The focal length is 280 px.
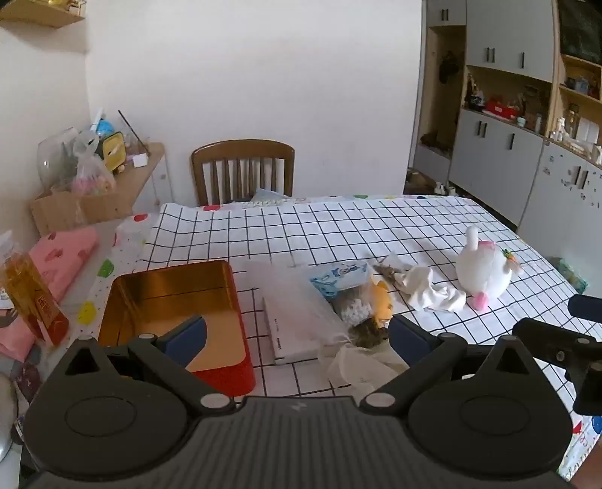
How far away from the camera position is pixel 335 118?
4.113ft

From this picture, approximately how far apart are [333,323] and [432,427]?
31.3 cm

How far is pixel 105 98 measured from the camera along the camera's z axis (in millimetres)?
894

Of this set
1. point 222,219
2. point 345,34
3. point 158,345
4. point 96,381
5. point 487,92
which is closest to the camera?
point 96,381

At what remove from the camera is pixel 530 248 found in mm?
555

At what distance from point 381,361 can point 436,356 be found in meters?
0.249

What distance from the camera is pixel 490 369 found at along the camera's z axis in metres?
0.064

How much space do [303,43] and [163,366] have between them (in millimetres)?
1340

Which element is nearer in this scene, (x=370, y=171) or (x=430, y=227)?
(x=430, y=227)

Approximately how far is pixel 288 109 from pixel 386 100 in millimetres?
518

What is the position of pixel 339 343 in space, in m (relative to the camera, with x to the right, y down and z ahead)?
(0.049, 0.111, 0.323)

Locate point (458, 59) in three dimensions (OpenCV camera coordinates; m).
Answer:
(1.756, -2.085, 2.177)

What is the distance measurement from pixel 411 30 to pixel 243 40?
0.860m

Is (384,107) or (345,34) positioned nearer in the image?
(345,34)

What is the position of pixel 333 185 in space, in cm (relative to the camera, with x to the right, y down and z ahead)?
(18.8, -34.3, 145.6)

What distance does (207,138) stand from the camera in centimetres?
115.9

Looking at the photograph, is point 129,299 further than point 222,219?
No

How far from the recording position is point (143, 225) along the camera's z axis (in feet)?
1.955

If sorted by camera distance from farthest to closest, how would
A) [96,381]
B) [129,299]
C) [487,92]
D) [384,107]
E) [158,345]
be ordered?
1. [487,92]
2. [384,107]
3. [129,299]
4. [158,345]
5. [96,381]

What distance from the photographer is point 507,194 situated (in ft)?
6.183

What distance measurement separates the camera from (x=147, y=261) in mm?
476

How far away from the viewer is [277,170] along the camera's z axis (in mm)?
1210

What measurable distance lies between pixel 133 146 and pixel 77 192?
0.491m
